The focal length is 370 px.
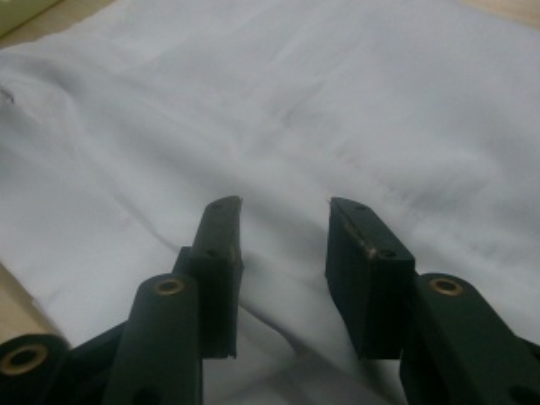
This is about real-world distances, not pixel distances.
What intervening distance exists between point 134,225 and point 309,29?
158mm

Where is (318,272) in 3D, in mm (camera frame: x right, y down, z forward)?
(15, 22, 117)

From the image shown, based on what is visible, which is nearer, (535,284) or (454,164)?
(535,284)

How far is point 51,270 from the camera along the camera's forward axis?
0.126 metres

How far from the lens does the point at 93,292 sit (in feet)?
0.390

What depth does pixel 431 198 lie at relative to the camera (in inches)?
5.84

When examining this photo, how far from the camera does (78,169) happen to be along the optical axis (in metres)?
0.163

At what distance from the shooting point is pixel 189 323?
6.0 cm

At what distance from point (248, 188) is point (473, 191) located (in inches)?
3.64

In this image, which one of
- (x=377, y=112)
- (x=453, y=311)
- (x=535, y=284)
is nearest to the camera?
(x=453, y=311)

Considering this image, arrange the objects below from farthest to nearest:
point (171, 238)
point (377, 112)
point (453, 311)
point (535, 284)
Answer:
point (377, 112), point (171, 238), point (535, 284), point (453, 311)

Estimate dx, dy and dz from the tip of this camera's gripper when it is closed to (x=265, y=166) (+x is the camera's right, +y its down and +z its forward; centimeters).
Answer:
(-0.5, -2.3, 4.9)

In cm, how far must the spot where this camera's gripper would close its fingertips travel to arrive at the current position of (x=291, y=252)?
1.6

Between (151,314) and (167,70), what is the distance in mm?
179

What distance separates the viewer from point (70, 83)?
0.193 m

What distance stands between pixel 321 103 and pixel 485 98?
0.078 m

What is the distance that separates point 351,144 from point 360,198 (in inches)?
1.53

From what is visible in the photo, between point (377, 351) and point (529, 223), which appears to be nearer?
point (377, 351)

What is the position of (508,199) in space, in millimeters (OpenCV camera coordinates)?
(96, -1, 152)

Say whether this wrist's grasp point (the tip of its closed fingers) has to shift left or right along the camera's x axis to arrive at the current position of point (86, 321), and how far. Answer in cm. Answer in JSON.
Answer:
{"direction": "left", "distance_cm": 6.0}

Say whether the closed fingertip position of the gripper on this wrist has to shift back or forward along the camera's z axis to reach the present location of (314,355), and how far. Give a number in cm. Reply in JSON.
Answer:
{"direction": "back", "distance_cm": 1.8}

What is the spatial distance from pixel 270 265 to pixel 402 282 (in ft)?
0.176

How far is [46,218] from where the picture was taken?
144 mm

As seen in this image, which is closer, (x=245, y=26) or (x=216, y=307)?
(x=216, y=307)

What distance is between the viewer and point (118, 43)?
0.745 ft

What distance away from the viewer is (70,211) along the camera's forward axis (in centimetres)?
14.6

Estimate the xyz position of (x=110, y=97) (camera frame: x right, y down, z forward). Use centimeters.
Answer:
(-8.4, -5.5, 18.8)
